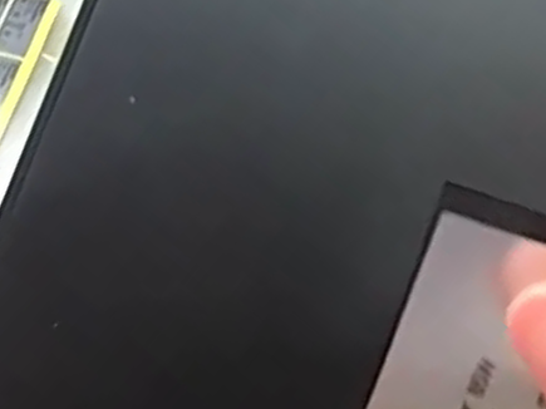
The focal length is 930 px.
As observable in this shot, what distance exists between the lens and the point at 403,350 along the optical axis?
106 mm

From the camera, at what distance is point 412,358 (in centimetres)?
10.6

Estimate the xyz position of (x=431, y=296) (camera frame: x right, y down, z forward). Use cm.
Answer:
(1.6, 1.0, 10.3)

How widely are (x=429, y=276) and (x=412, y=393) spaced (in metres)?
0.015

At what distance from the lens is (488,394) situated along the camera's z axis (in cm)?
10.6

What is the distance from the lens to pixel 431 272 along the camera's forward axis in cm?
10.2

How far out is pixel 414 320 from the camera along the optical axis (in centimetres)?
10.4

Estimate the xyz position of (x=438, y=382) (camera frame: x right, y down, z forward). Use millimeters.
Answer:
(18, 19, 107)

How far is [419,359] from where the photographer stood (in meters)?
0.106

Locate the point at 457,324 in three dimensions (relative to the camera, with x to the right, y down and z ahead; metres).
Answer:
(0.019, 0.013, 0.104)

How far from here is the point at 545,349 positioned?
3.68 inches

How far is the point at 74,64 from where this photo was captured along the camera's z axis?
0.449 ft

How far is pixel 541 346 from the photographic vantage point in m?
0.093
